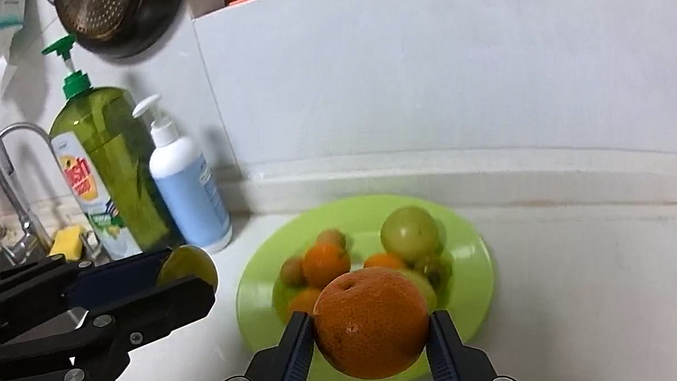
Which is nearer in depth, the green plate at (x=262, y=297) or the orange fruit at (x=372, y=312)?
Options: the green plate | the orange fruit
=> the orange fruit
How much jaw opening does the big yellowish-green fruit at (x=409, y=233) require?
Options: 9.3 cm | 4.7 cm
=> 4.7 cm
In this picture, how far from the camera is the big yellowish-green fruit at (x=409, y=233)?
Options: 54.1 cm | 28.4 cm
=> 28.4 cm
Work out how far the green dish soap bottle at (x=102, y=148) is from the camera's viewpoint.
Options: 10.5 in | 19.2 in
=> 10.5 in
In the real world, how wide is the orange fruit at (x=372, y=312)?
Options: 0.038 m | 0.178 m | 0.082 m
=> 0.038 m
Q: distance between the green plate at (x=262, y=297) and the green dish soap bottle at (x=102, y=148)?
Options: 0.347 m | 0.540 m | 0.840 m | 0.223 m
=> 0.223 m
